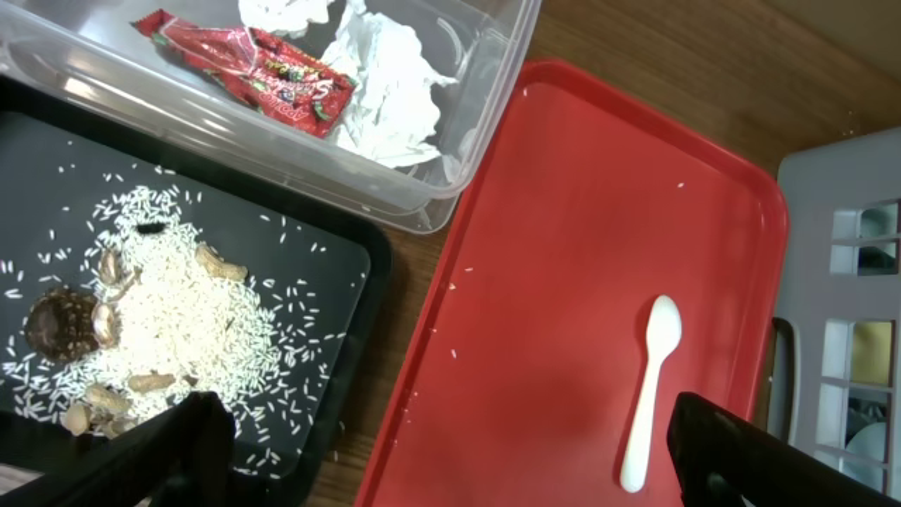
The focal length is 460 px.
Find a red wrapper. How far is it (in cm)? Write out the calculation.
Position in the image: (271, 75)
Endpoints: (227, 88), (259, 30)
Size in the image = sqrt((259 - 227)**2 + (88 - 30)**2) = 66 px
Physical size ~ 4.5 cm
Distance from the camera = focal length * physical size / size in the image = 460 * 4.5 / 66 = 31.4 cm
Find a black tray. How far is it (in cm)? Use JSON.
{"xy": [54, 135], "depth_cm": 28.0}
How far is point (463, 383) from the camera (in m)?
0.333
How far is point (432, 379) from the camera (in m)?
0.327
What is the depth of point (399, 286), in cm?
32.9
